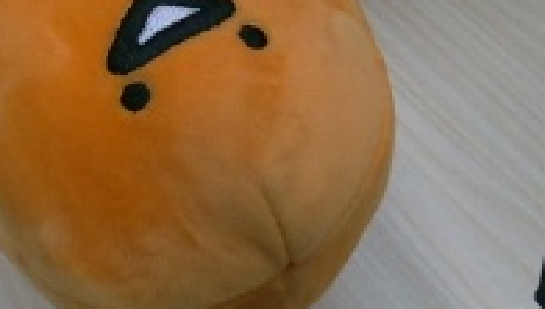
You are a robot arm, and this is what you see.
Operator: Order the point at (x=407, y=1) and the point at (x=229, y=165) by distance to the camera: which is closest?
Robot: The point at (x=229, y=165).
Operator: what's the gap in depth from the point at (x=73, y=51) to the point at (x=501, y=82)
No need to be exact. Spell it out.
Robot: Fifteen centimetres.
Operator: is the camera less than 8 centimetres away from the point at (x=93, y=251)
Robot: No.
